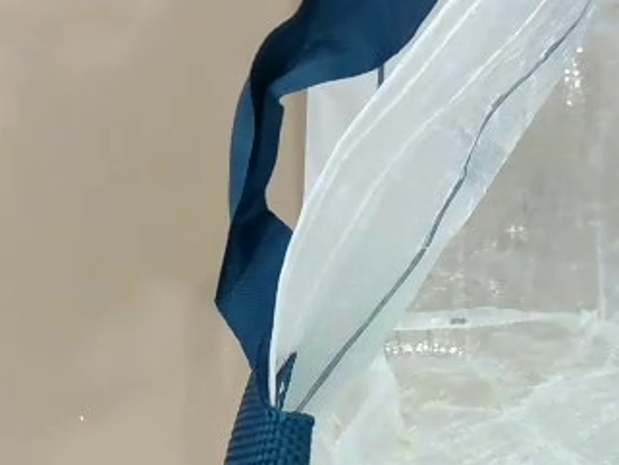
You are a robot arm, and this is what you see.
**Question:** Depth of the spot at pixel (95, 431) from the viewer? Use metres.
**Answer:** 0.364 metres

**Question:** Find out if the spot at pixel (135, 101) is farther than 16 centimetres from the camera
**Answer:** yes

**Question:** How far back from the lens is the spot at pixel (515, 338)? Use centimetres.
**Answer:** 38.9 centimetres

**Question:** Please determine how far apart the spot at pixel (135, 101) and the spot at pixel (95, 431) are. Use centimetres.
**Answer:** 18.0 centimetres

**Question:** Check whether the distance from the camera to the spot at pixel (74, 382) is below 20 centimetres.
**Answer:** no

